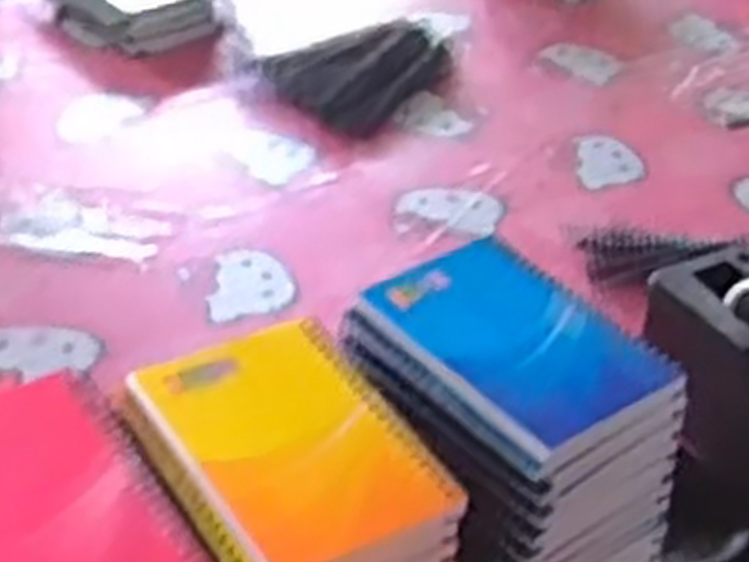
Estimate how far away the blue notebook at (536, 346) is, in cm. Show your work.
Opposite edges: (349, 310), (682, 410)
Real size ≈ 15.2 cm
Size in pixels = sqrt((682 - 349)^2 + (410 - 310)^2) = 348 px
Focal length ≈ 1370 px
Depth = focal length * real size / size in pixels = 1370 * 15.2 / 348 = 59.8 cm
